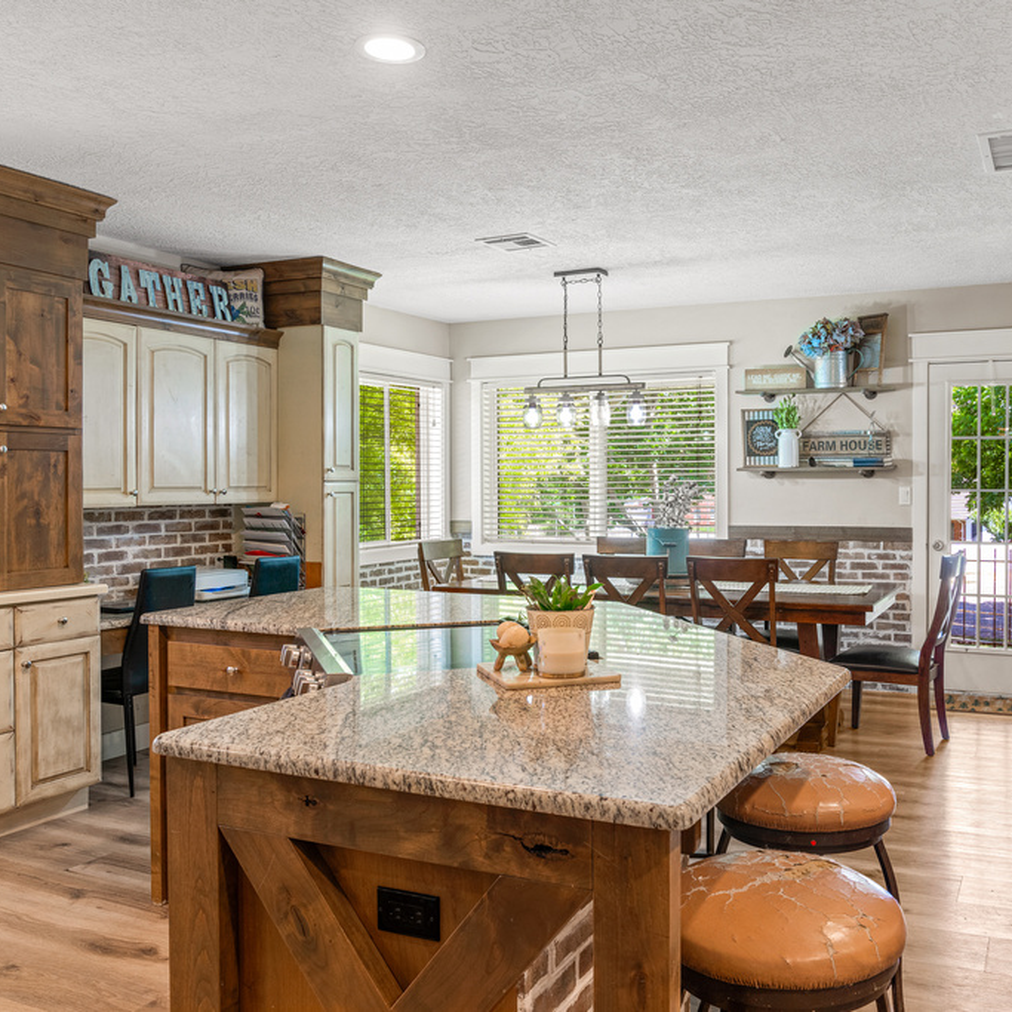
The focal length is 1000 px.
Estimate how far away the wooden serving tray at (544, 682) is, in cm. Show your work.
Opposite edges: (479, 677), (620, 674)
True size ≈ 28.1 cm
Size in the image = √((620 − 479)² + (677 − 674)²) = 141 px
Depth = focal length × true size / size in the image = 1000 × 28.1 / 141 = 199.3 cm
